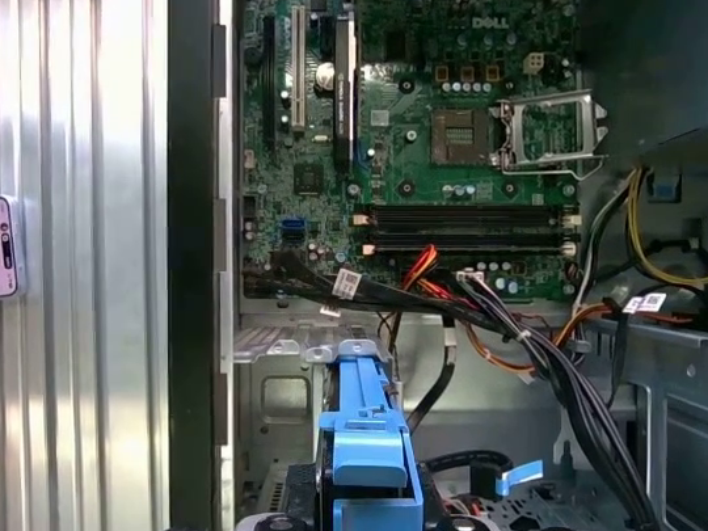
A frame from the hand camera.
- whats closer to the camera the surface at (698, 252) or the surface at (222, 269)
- the surface at (222, 269)
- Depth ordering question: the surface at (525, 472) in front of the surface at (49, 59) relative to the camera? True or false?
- true
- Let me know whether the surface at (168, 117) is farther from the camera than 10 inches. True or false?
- false
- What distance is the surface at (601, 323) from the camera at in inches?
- roughly 13.5 inches
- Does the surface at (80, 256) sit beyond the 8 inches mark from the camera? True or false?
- true
